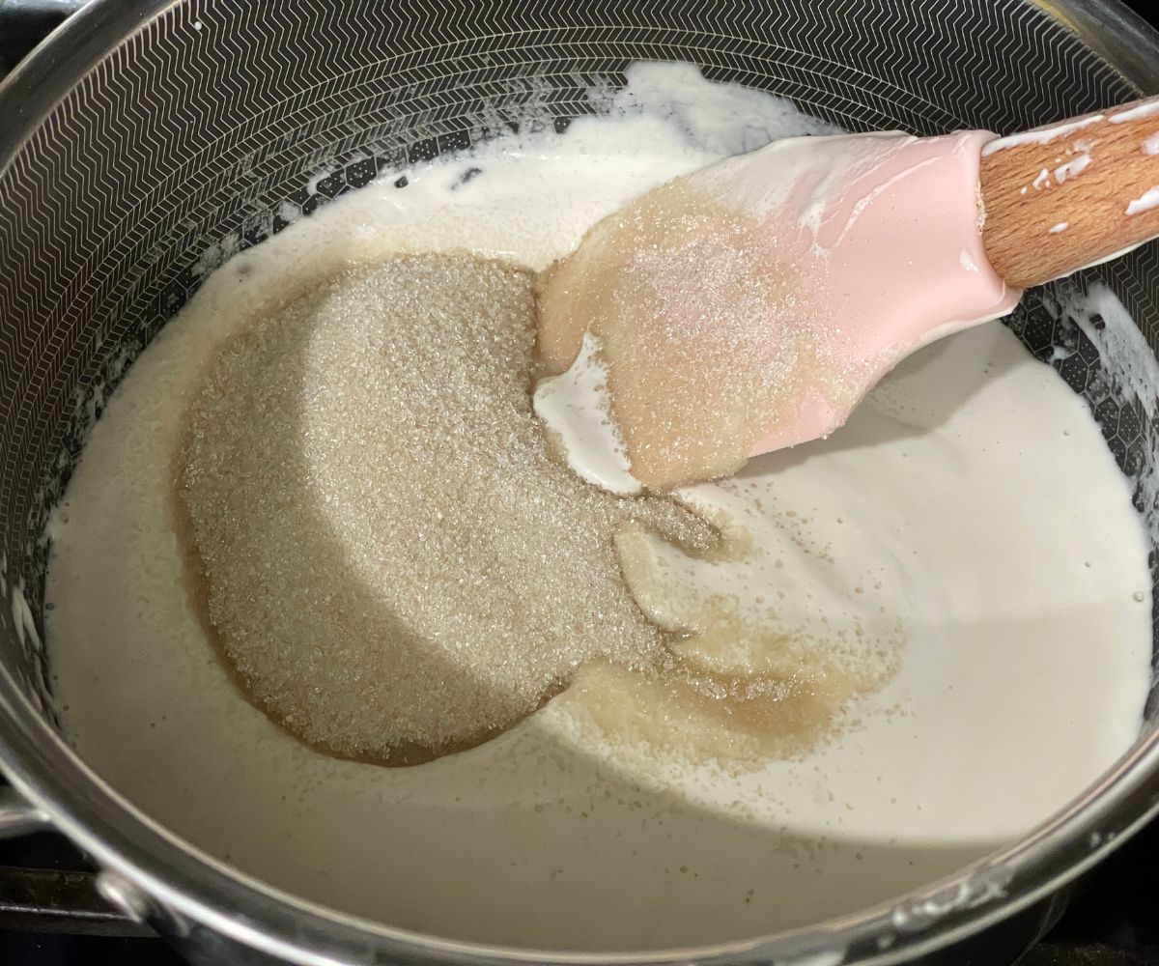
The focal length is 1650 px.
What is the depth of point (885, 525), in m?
0.312
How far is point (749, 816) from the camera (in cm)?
27.7
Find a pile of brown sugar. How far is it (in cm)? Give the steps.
Location: (405, 519)
Edge pixels: (312, 296), (493, 732)
Size in the image = sqrt((493 - 312)**2 + (732 - 296)**2) = 472 px
Actual size ~ 8.4 cm
Depth = focal length * actual size / size in the image = 1650 * 8.4 / 472 = 29.4 cm
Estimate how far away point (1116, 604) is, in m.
0.308
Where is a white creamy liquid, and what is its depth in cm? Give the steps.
Location: (551, 790)
Edge pixels: (47, 619), (1143, 611)
Size in the image = sqrt((1143 - 47)**2 + (619 - 611)**2) = 1096 px
Actual size ~ 19.6 cm
Depth = focal length * actual size / size in the image = 1650 * 19.6 / 1096 = 29.5 cm
